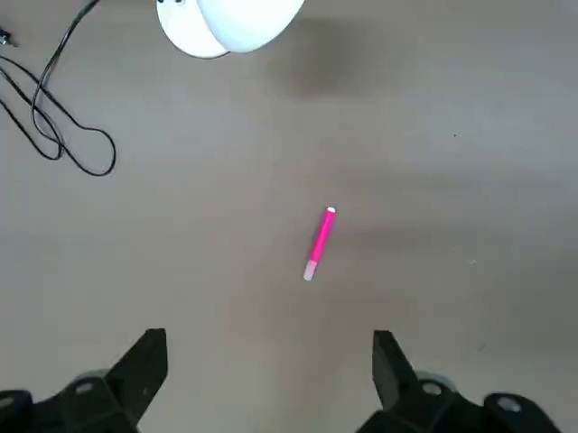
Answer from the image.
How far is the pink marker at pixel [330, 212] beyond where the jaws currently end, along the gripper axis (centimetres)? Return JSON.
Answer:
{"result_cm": 43.8}
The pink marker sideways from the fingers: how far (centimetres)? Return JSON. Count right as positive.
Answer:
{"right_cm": 6.7}
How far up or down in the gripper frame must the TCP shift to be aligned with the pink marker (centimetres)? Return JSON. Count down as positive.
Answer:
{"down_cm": -1.1}
